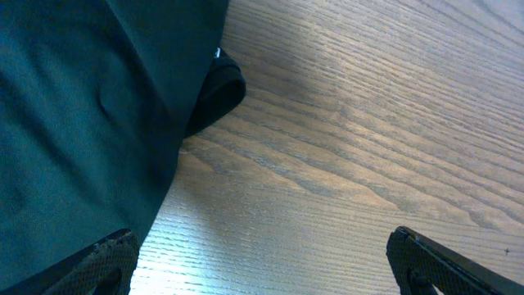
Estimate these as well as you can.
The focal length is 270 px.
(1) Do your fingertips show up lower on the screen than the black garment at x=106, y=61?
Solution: Yes.
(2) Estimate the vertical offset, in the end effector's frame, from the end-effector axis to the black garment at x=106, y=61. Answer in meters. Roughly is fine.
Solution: Up: 0.05 meters.
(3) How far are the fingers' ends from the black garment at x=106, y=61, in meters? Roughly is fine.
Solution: 0.14 meters.
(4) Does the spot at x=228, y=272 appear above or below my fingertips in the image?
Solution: Below.
